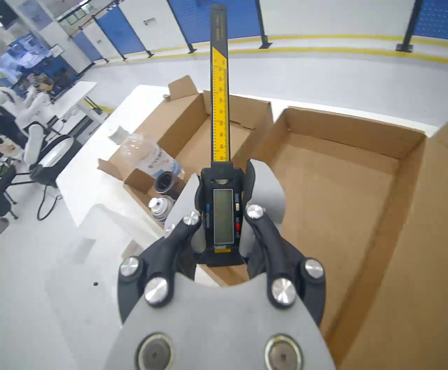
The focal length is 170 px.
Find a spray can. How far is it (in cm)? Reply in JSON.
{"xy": [161, 206], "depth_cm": 26.5}
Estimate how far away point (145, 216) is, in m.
0.408
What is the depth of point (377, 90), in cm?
127.3
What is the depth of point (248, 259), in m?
0.093
